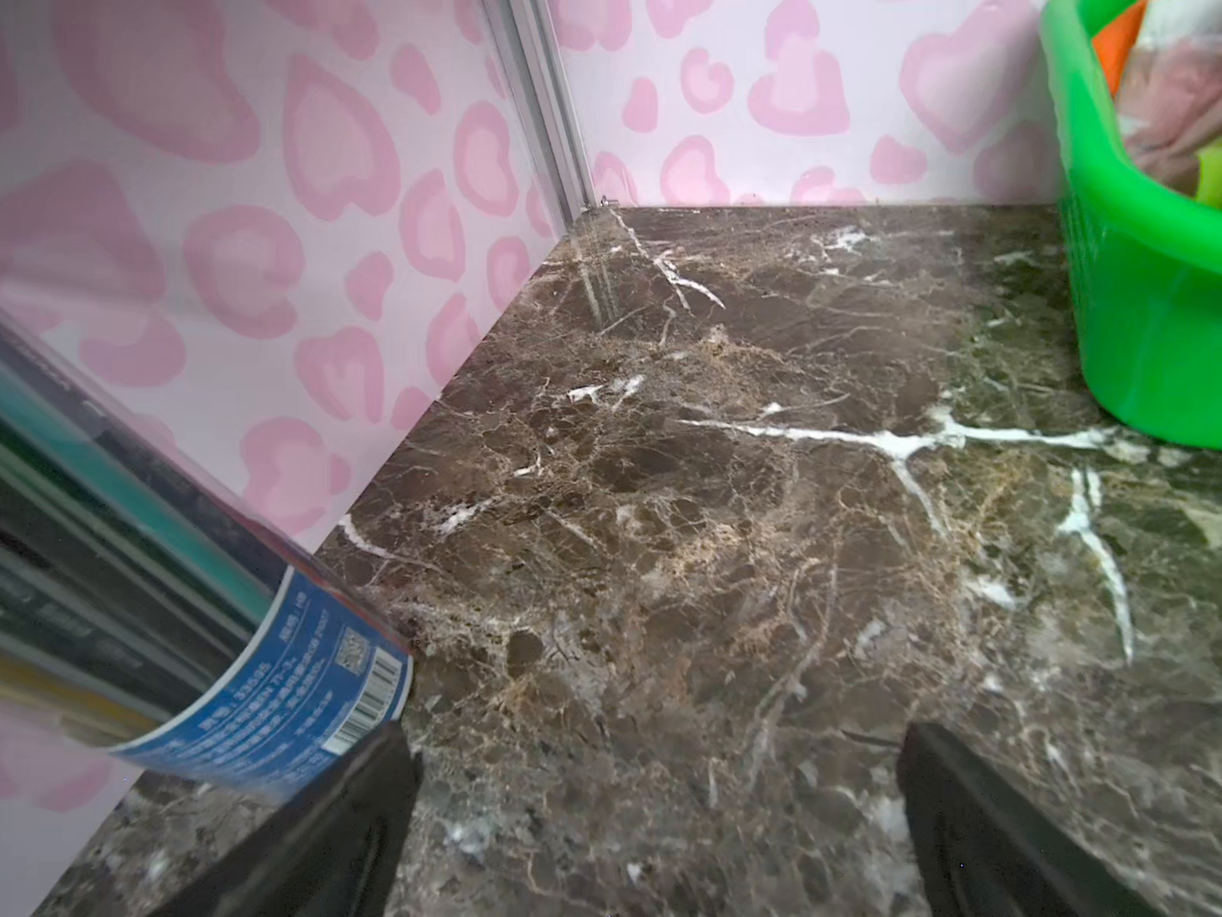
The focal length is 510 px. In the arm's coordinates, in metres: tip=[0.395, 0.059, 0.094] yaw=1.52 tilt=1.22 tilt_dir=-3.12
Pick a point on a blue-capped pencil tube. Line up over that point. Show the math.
Blue-capped pencil tube: at (178, 636)
Going straight down, the gripper lands at: (714, 832)
Error right in the picture ≈ -0.129 m
Error up in the picture ≈ 0.030 m
Picture right, in the arm's axes = (cos(yaw), sin(yaw)) = (cos(1.52), sin(1.52)) = (0.051, 0.999)
Picture up, in the arm's axes = (-sin(yaw), cos(yaw)) = (-0.999, 0.051)
Move = error right × picture right + error up × picture up = -0.129 × (0.051, 0.999) + 0.030 × (-0.999, 0.051) = (-0.037, -0.127) m
New position = tip + move = (0.395, 0.059) + (-0.037, -0.127) = (0.358, -0.068) m
Distance to move = √((-0.037)² + (-0.127)²) = 0.132 m
Already lined up (within 0.02 m)? 0.132 ≥ 0.02, so no
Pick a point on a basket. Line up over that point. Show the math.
Basket: at (1211, 316)
Going straight down, the gripper lands at: (714, 832)
Error right in the picture ≈ 0.173 m
Error up in the picture ≈ 0.112 m
Picture right, in the arm's axes = (cos(yaw), sin(yaw)) = (cos(1.52), sin(1.52)) = (0.051, 0.999)
Picture up, in the arm's axes = (-sin(yaw), cos(yaw)) = (-0.999, 0.051)
Move = error right × picture right + error up × picture up = 0.173 × (0.051, 0.999) + 0.112 × (-0.999, 0.051) = (-0.103, 0.179) m
New position = tip + move = (0.395, 0.059) + (-0.103, 0.179) = (0.292, 0.238) m
Distance to move = √((-0.103)² + 0.179²) = 0.207 m
Already lined up (within 0.02 m)? 0.207 ≥ 0.02, so no
